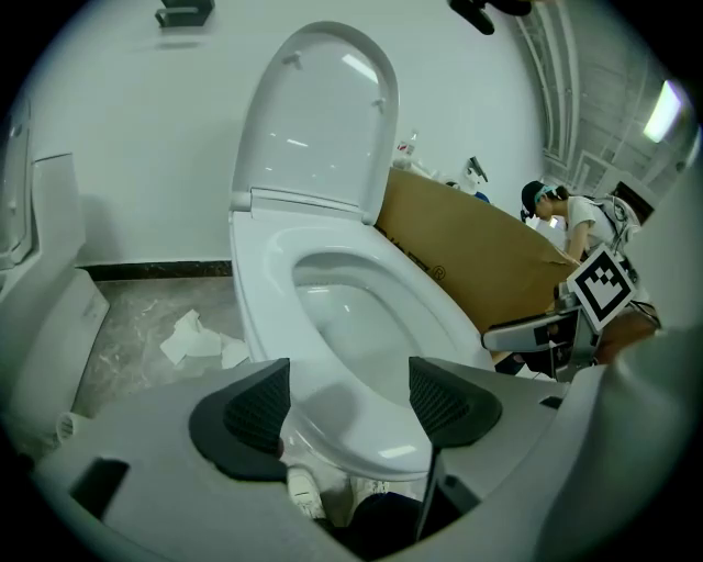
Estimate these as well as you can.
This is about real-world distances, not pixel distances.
The direct distance between the spot at (236,316) and the spot at (276,406) works out to 70 cm.
The distance of the spot at (221,324) from the spot at (317,214) is about 58 cm.
The spot at (317,214) has a depth from the camera of 39 cm.
The spot at (399,154) and the spot at (458,415) sit about 81 cm from each other.
